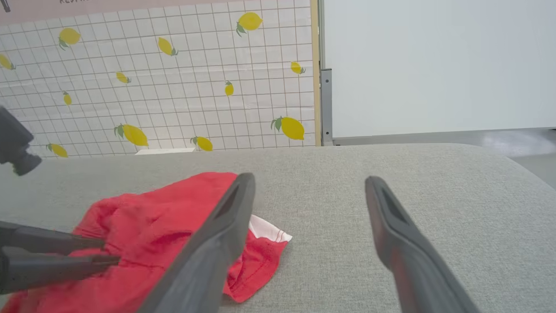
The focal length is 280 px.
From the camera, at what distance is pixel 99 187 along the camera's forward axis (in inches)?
16.95

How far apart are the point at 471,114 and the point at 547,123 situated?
13.24 inches

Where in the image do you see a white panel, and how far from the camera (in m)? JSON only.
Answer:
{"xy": [447, 39], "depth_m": 0.967}

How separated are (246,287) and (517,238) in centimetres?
27.8

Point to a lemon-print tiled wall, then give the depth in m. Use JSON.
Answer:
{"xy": [163, 84], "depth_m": 0.982}

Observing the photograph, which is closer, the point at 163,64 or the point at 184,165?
the point at 184,165

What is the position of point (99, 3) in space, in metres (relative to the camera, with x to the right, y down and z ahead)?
(-0.542, -0.468, 0.880)

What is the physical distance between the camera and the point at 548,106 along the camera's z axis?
103.6 centimetres

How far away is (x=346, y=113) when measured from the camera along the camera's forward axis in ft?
3.708

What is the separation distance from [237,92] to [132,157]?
0.510 m

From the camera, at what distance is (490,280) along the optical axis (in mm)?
231

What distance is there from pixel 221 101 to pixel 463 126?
0.978 metres

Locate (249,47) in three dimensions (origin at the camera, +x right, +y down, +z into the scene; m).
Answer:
(-0.087, -0.343, 0.896)

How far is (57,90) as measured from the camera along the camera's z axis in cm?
102.9

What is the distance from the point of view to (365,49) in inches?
39.72

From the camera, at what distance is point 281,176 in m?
0.411

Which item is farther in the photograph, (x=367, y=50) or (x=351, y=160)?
(x=367, y=50)

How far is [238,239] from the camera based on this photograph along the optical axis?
0.284 ft
